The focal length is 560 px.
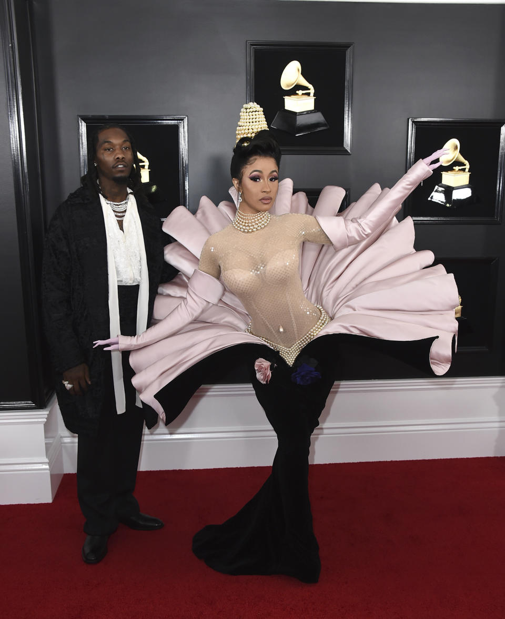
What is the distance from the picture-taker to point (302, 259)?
2.40 metres

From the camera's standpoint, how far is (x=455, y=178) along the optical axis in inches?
122

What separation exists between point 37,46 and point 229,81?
3.14ft

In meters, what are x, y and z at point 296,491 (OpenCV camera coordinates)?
(0.17, 0.71, 2.18)

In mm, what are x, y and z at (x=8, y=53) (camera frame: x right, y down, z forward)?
(-1108, -1157, 2527)

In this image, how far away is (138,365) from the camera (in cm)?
223

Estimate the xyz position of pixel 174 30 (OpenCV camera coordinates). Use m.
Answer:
(-0.39, -1.41, 2.82)

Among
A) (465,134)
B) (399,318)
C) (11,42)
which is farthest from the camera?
(465,134)

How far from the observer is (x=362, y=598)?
219 centimetres

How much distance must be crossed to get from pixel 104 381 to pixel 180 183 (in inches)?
44.9

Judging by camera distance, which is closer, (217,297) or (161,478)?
(217,297)

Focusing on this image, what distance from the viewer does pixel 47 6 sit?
273 cm

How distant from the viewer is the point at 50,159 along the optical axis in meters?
2.86

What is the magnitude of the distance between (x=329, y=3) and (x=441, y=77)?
2.33ft

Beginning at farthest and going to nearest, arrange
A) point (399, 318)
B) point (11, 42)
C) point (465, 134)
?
point (465, 134), point (11, 42), point (399, 318)

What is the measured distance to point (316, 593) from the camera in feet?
7.27

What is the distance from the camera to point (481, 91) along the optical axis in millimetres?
3033

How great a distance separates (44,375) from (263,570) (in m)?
1.46

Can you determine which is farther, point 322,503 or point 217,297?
point 322,503

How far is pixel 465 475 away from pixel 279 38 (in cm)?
256

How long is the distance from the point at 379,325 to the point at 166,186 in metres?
1.49

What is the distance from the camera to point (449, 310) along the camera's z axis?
7.00ft
